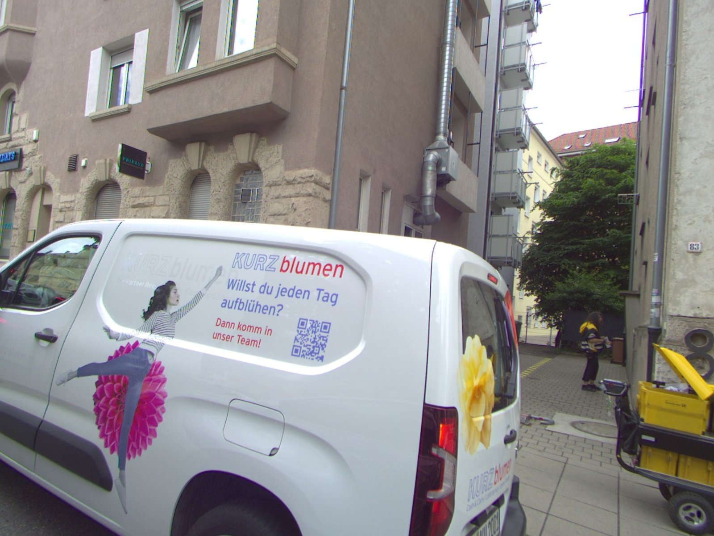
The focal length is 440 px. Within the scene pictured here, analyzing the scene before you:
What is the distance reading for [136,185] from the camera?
10326 mm

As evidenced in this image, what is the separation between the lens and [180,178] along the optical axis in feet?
31.4

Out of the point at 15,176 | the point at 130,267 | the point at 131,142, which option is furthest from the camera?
the point at 15,176

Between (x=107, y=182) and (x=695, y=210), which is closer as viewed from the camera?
(x=695, y=210)

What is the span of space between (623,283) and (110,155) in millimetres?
21087

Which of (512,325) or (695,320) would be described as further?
(695,320)

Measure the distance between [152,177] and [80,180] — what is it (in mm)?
3195

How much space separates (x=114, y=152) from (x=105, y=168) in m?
0.45

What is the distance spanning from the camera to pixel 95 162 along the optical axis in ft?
36.8

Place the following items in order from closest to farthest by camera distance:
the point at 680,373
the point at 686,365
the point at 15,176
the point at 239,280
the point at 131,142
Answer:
1. the point at 239,280
2. the point at 686,365
3. the point at 680,373
4. the point at 131,142
5. the point at 15,176

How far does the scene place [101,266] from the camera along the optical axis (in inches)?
96.6

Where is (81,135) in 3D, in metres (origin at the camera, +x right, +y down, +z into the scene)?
(-7.50, -3.47, 11.81)

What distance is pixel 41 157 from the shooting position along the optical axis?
12.8m

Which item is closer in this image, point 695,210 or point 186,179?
point 695,210

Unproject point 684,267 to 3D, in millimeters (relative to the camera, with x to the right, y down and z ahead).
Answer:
(3583, 1, 4971)

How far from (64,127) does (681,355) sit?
14804mm

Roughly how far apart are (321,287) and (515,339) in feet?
3.22

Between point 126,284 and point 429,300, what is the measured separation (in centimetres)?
172

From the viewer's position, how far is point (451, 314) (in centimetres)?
160

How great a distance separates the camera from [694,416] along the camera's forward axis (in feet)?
12.4

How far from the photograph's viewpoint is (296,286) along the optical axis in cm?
178

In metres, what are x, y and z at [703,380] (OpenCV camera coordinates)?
(2.92, 0.92, 3.80)

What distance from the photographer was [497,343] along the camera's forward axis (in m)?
2.00
